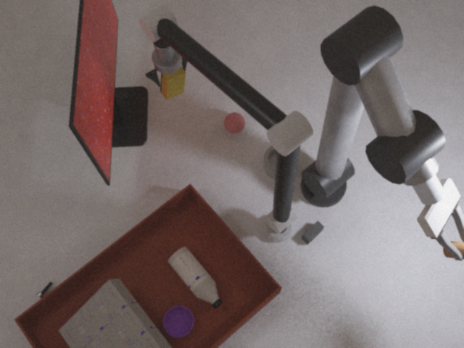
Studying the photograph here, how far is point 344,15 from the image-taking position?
185.5cm

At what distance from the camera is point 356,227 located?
1555 mm

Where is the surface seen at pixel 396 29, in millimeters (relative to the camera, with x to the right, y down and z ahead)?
(300, -264, 956)

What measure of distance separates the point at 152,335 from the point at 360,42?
0.870 meters

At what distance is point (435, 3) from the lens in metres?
1.866

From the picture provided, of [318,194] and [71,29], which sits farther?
[71,29]

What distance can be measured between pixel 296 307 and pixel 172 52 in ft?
2.531

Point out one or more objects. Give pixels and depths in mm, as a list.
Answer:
- monitor [100, 88]: 1425 mm
- bottle [195, 276]: 1439 mm

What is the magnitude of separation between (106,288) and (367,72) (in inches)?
34.03

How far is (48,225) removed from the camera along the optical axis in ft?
5.171

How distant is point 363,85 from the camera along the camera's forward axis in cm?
98.8

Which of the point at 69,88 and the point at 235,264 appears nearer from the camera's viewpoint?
the point at 235,264

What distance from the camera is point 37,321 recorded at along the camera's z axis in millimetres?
1465

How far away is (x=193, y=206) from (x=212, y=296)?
28.9 cm

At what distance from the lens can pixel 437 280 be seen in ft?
4.890

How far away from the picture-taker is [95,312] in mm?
1382

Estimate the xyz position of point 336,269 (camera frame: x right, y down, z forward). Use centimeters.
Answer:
(29.9, 27.4, 150.8)

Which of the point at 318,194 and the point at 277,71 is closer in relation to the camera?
the point at 318,194
